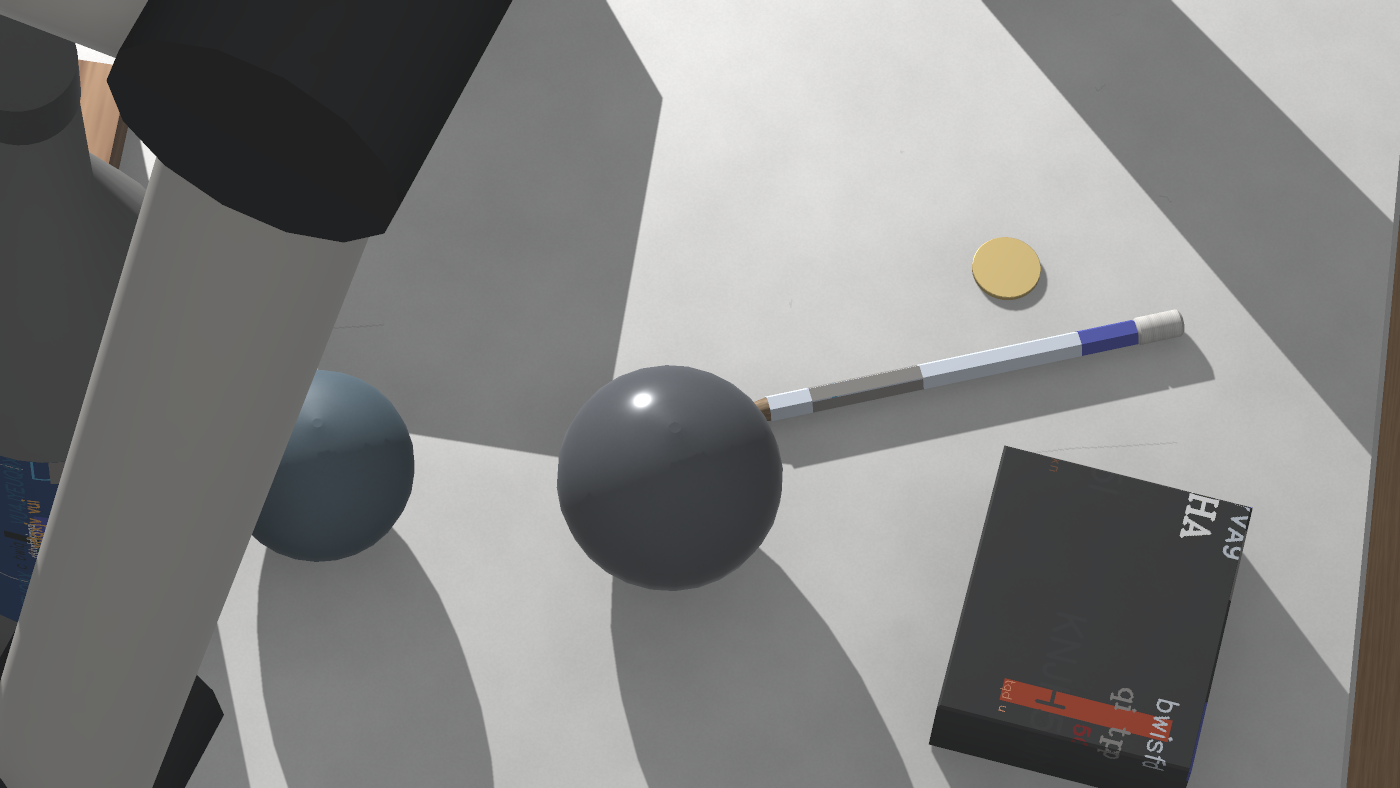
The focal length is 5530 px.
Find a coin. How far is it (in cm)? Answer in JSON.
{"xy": [1006, 268], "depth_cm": 170.4}
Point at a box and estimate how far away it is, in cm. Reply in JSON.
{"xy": [1090, 625], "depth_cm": 162.1}
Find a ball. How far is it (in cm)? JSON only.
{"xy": [669, 478], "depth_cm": 159.7}
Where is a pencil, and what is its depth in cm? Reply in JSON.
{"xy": [973, 365], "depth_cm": 168.2}
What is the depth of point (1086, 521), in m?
1.637
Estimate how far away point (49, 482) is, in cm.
150.4
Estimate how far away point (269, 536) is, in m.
1.618
